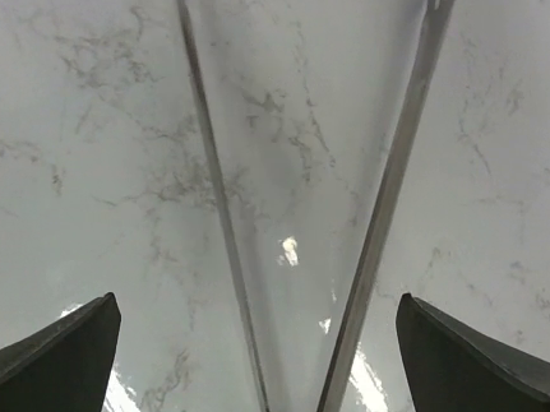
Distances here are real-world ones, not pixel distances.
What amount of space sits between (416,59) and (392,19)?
0.02 meters

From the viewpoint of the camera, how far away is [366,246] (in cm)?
23.1

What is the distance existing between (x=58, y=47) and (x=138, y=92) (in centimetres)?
3.9

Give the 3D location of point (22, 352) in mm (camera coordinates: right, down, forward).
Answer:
(-52, 30, 98)

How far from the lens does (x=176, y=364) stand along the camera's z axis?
22.5 centimetres

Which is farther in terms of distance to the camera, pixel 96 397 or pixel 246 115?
pixel 246 115

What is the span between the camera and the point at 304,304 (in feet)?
0.75

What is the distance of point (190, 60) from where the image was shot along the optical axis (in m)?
0.22

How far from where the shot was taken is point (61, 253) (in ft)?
0.72

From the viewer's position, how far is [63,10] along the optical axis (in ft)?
0.71

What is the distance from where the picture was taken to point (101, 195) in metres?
0.22

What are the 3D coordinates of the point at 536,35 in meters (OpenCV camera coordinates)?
(0.119, -0.078, 0.235)

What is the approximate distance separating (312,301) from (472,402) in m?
0.14

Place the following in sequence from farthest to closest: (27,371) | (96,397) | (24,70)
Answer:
1. (24,70)
2. (96,397)
3. (27,371)

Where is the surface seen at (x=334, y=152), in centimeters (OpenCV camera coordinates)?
(2.7, -2.4, 22.9)

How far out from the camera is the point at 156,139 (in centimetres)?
22.2

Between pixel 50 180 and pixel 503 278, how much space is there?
21.4 cm

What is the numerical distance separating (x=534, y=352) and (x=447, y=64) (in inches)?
5.64

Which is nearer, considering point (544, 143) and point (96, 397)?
point (96, 397)

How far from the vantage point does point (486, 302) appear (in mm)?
236

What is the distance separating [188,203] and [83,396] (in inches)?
4.59

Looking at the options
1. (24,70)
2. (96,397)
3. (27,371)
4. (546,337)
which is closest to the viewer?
(27,371)

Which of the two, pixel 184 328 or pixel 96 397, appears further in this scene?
pixel 184 328
